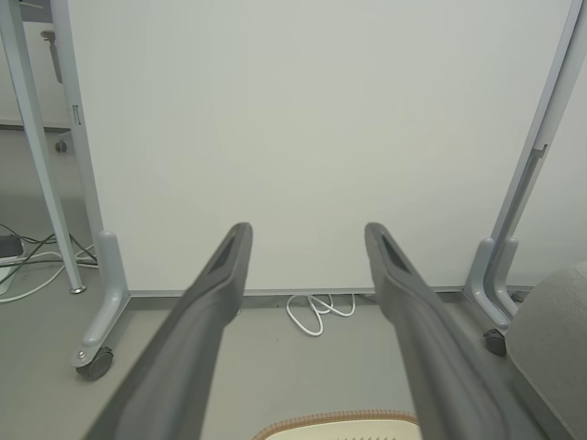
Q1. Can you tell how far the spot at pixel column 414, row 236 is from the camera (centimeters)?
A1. ~74.9 centimeters

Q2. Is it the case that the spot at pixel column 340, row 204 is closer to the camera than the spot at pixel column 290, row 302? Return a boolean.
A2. true

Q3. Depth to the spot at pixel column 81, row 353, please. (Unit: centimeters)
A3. ~61.6 centimeters

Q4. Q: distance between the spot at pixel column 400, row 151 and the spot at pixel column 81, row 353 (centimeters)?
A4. ~78.3 centimeters

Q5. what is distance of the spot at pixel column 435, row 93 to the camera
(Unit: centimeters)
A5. ~59.7 centimeters

